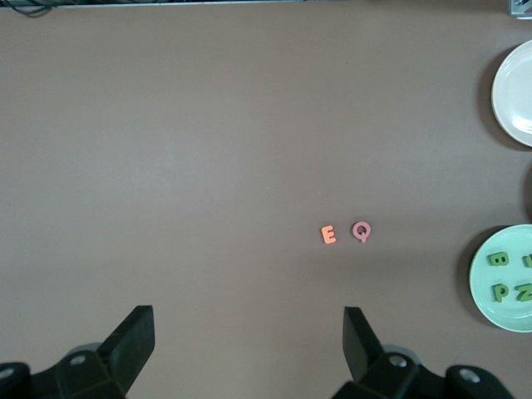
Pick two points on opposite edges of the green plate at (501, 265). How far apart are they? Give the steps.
Physical span ≈ 18.0 cm
Edge pixels: (500, 230), (500, 327)
Span in pixels = 327 - 230 = 97 px
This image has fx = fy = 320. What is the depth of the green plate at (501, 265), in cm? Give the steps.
Depth = focal length × physical span / span in pixels = 320 × 18.0 / 97 = 59.4 cm
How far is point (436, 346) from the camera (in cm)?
61.8
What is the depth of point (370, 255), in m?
0.613
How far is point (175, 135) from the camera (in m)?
0.611
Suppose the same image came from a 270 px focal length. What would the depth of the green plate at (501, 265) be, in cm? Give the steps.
Depth = focal length × physical span / span in pixels = 270 × 18.0 / 97 = 50.1 cm
